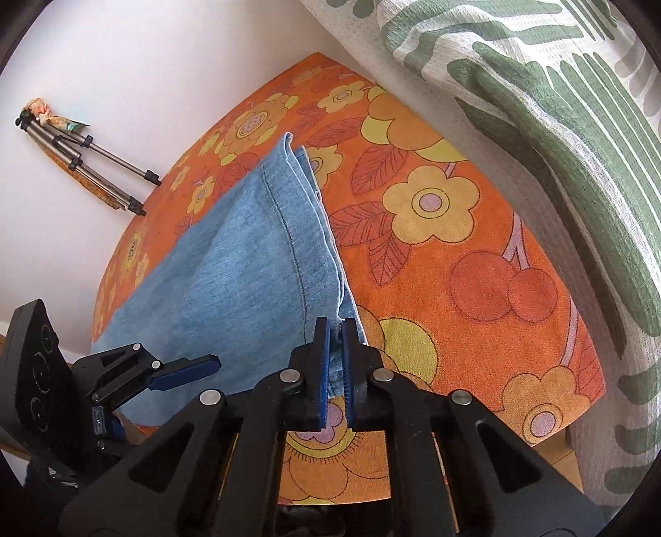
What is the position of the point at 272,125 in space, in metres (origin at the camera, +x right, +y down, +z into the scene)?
(-0.086, -0.199, 0.327)

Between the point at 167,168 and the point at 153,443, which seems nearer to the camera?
the point at 153,443

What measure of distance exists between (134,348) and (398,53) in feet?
1.199

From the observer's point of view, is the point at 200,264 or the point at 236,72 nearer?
the point at 200,264

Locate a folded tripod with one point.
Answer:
[83,157]

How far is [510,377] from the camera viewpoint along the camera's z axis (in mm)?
102

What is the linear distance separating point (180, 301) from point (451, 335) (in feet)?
0.919

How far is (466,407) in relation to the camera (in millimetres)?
61

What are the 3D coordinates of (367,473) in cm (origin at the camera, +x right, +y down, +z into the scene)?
(2.2, 12.9, 11.4)

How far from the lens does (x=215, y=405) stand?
6.3 centimetres

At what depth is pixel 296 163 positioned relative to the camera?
0.231m

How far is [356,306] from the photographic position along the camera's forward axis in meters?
0.161

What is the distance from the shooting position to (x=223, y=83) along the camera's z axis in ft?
1.371

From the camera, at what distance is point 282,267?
201mm

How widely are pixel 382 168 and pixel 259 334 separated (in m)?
0.168

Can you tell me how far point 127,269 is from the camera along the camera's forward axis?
0.456 meters

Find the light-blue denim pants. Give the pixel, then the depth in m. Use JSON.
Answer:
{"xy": [231, 281], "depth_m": 0.222}

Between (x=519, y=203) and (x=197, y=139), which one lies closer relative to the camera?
(x=519, y=203)

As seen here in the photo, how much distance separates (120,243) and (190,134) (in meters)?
0.428
